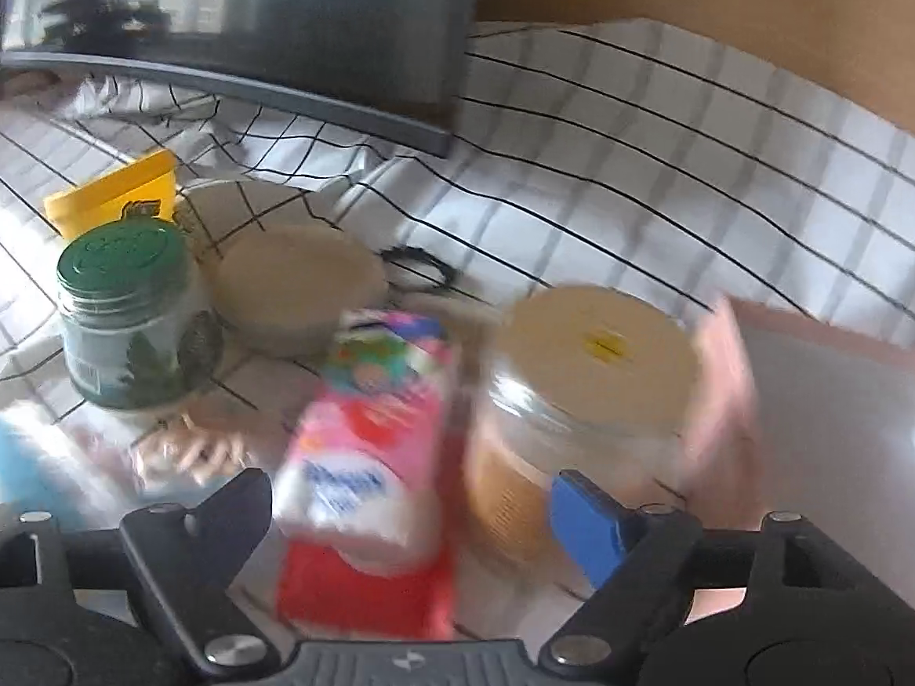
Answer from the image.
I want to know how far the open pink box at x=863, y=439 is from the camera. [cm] Approximately 29.1 cm.
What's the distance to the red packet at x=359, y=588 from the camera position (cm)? Approximately 21.2 cm.
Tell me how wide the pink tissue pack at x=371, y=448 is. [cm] Approximately 6.0 cm.
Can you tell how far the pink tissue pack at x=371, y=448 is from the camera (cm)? Approximately 22.7 cm.
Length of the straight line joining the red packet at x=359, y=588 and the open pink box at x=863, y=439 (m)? Approximately 0.323 m.
